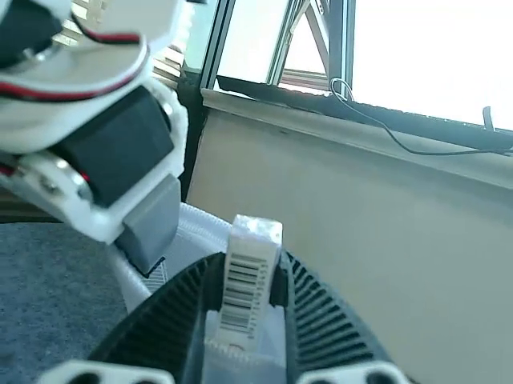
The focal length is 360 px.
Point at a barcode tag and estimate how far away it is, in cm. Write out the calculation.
Position in the image: (244, 255)
Edge pixels: (224, 277), (269, 288)
Size in pixels = sqrt((269 - 224)^2 + (288 - 277)^2) = 46 px
True size ≈ 1.6 cm
Depth = focal length * true size / size in pixels = 360 * 1.6 / 46 = 12.5 cm
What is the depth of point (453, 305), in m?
0.393
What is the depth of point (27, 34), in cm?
10.1
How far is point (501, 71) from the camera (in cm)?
65.0
